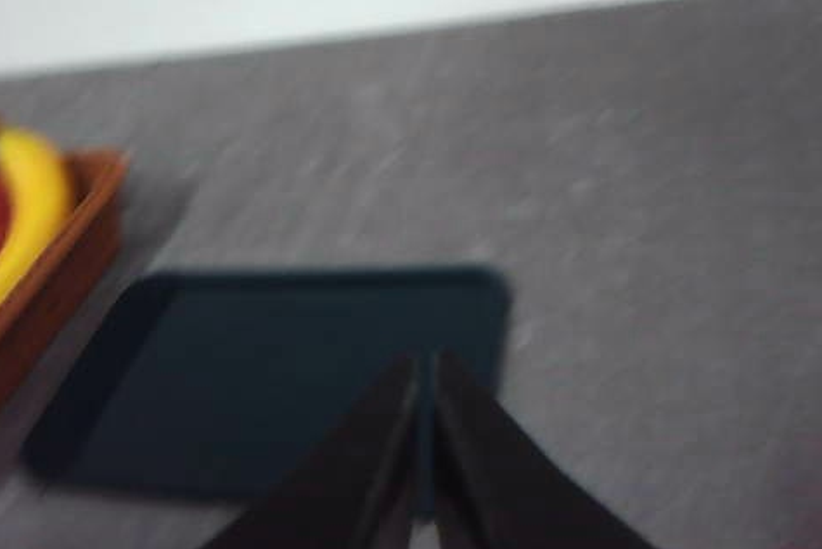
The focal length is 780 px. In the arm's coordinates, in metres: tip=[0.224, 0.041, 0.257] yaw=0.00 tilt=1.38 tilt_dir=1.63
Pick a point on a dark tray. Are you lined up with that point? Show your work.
Dark tray: pixel (286, 374)
Where the gripper would land if lowered vertically: below the image
Offset right in the image: about -0.139 m
Offset up in the image: about 0.233 m
Image right, in the arm's axes = (cos(yaw), sin(yaw)) = (cos(0.00), sin(0.00)) = (1.000, 0.000)
Image up, in the arm's axes = (-sin(yaw), cos(yaw)) = (0.000, 1.000)
Move = offset right * image right + offset up * image up = -0.139 * (1.000, 0.000) + 0.233 * (0.000, 1.000) = (-0.139, 0.233) m
Goal = tip + move = (0.224, 0.041) + (-0.139, 0.233) = (0.085, 0.274) m
Distance to move = sqrt((-0.139)^2 + 0.233^2) = 0.271 m
Lined up (within 0.02 m)? 0.271 >= 0.02, so no
